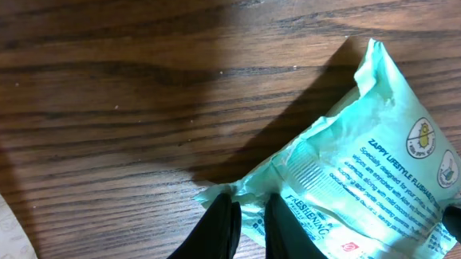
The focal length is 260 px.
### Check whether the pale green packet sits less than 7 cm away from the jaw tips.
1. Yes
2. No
1

